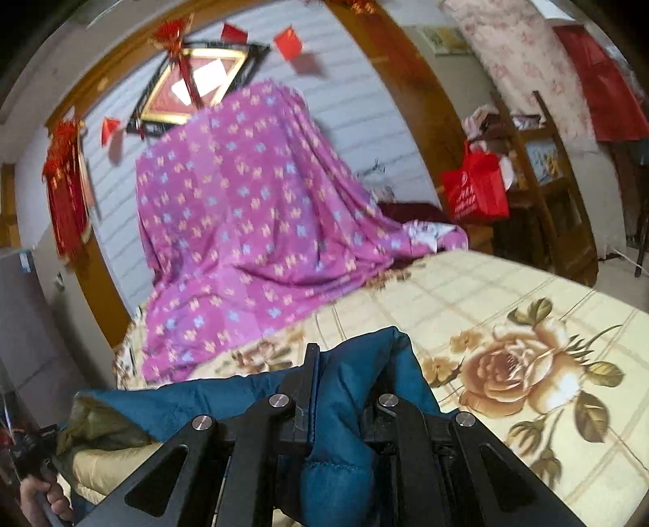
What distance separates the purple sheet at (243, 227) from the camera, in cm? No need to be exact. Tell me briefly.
About 94cm.

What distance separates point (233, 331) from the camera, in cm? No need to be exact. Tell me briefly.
About 79cm.

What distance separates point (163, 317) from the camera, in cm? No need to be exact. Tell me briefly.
About 75cm.

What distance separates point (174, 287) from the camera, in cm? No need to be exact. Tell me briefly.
About 86cm.

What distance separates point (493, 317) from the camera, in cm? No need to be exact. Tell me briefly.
About 33cm.

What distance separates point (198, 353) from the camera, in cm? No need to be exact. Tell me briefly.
About 71cm.

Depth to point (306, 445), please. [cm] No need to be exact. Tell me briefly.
About 7cm from the camera.

